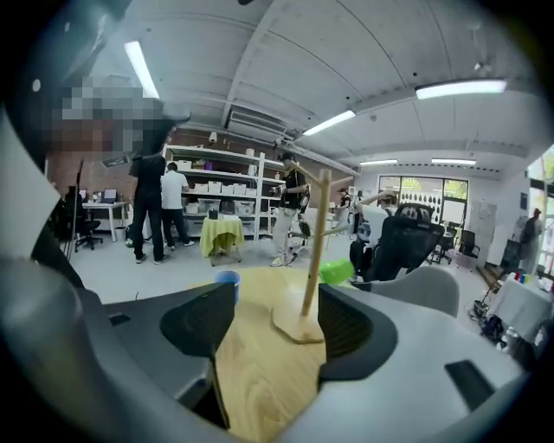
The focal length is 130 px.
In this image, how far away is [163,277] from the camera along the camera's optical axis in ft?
4.306

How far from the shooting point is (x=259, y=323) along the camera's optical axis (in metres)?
0.258

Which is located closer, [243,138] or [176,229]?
[176,229]

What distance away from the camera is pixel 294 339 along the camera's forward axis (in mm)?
212

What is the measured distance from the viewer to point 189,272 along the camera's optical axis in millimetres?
1548

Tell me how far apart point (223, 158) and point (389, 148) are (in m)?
4.515

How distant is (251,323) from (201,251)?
2339 millimetres

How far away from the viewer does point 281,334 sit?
0.754 ft

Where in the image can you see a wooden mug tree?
(317,246)

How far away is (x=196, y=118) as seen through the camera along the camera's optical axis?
8.483 ft

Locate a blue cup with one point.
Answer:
(226,279)

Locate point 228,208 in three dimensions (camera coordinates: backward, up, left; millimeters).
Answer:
(-2726, 257, 1020)

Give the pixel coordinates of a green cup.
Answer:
[335,272]

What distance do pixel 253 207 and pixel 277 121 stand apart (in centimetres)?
212.5

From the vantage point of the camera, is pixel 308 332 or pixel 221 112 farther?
pixel 221 112

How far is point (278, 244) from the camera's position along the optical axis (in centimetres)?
208.1

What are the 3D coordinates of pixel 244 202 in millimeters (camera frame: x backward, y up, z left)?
(-2794, 372, 672)

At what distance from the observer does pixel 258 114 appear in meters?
2.396

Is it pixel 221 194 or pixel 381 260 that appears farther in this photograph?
pixel 221 194

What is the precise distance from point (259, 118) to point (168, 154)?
7.277 ft
